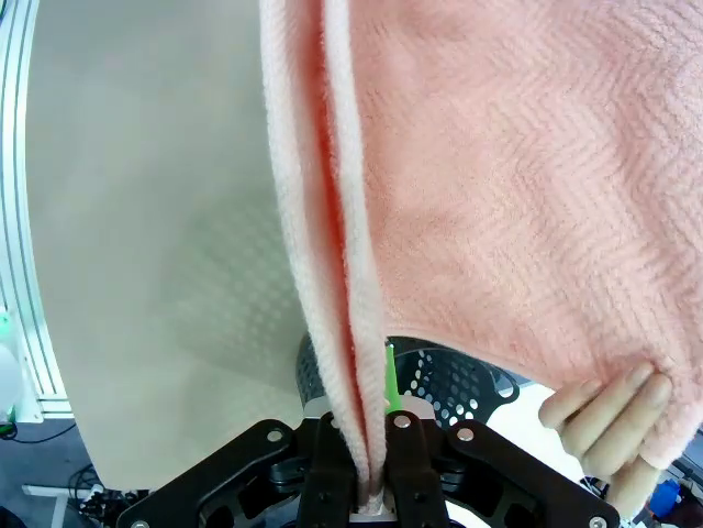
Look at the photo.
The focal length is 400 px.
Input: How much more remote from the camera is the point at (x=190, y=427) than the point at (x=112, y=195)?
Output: 135 mm
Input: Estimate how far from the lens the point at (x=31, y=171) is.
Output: 380 mm
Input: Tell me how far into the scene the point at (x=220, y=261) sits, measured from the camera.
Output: 513 mm
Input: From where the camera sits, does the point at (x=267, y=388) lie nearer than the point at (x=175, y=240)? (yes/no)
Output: no
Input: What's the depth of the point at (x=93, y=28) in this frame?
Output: 355 mm
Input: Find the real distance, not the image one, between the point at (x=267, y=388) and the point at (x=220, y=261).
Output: 220 mm
